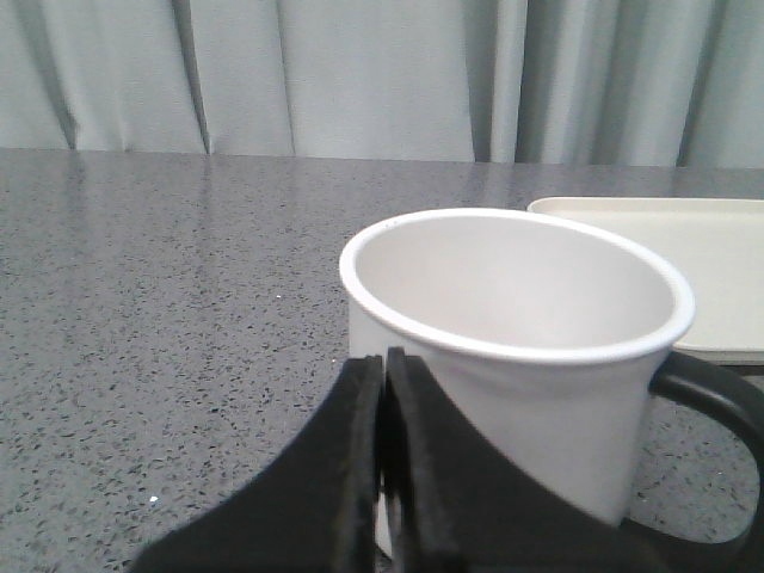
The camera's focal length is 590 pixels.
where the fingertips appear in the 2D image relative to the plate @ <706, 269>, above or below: below
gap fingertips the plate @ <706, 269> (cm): 32.9
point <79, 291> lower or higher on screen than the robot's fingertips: higher
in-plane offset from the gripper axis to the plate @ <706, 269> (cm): 20.7 right, 6.3 down
